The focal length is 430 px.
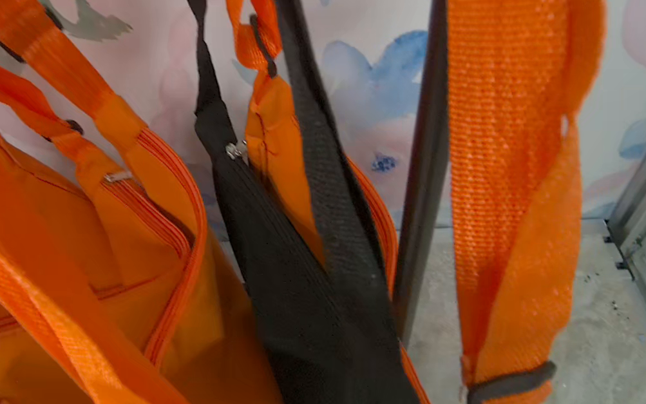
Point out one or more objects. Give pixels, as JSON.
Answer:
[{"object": "black bag", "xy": [317, 308]}]

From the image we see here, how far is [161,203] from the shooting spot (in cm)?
29.2

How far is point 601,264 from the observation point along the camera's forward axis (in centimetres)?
45.9

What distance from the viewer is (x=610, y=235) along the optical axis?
48.8 centimetres

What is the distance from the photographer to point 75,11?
0.32 m

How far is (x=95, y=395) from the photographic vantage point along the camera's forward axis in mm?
139

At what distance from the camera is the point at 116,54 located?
0.35 m

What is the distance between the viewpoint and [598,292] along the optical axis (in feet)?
1.45

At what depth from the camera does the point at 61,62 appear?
244mm
